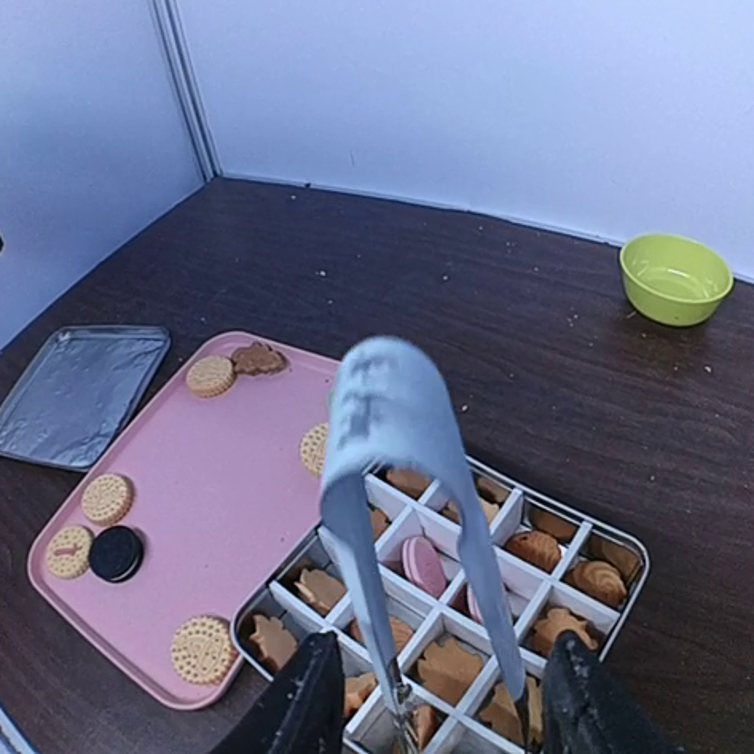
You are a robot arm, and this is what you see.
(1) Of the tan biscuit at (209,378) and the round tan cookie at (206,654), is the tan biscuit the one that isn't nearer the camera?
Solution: yes
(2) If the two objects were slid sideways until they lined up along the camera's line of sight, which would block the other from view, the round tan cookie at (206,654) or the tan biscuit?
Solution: the round tan cookie
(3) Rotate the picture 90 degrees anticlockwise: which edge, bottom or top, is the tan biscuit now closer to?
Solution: bottom
